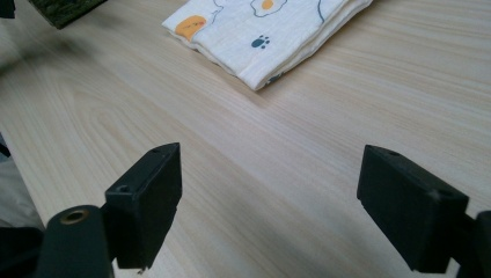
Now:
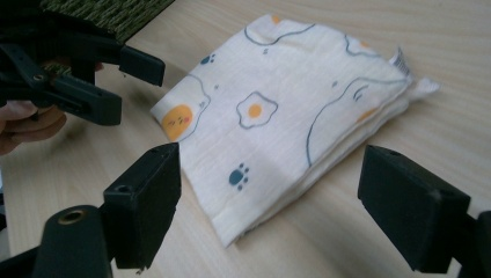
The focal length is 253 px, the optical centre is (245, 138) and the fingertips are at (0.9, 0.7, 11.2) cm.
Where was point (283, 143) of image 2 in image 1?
[296, 15]
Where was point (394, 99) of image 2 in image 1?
out of view
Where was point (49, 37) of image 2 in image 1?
out of view
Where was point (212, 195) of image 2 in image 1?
[238, 55]
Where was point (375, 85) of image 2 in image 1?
out of view
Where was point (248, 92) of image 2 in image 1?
out of view
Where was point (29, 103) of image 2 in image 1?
out of view
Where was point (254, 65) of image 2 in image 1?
out of view
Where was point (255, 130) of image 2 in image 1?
[269, 16]
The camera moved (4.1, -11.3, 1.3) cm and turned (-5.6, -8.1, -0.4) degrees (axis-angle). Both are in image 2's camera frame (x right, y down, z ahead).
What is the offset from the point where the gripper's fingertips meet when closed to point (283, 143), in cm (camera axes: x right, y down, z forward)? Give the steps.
Match in image 1: (296, 15)
Lens distortion: small
Without the rotation = (296, 15) rotated by (5.6, 8.1, 0.4) degrees = (340, -23)
Parallax in y = -23 - 143 = -166 px
Pixels from centre = -23 - 138 = -161 px
Depth = (focal length * move down - pixels from centre * move ahead) / parallax = (253 * (-11.3) - (-161) * 1.3) / (-166) = (-2858.9 - (-209.3)) / (-166) = -2649.6 / (-166) = 16.0 cm
Right of the camera = (x - centre x) * depth / focal length = (283 - 245) * 16.0 / 253 = 2.4 cm
Down from the camera = (y - centre y) * depth / focal length = (143 - 138) * 16.0 / 253 = 0.3 cm
Offset = (right, down, depth) - fingertips = (2.4, 0.3, 16.0) - (0.9, 0.7, 11.2) = (1.5, -0.4, 4.8) cm
Between the fingers? no
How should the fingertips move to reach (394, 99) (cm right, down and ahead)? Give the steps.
Match in image 1: out of view, so can't triangulate
Estimated depth ~ 14.4 cm
Right of the camera = (x - centre x) * depth / focal length = (394 - 245) * 14.4 / 253 = 8.5 cm
Down from the camera = (y - centre y) * depth / focal length = (99 - 138) * 14.4 / 253 = -2.2 cm
Offset = (right, down, depth) - fingertips = (8.5, -2.2, 14.4) - (0.9, 0.7, 11.2) = (7.6, -2.9, 3.2) cm
Between the fingers? no
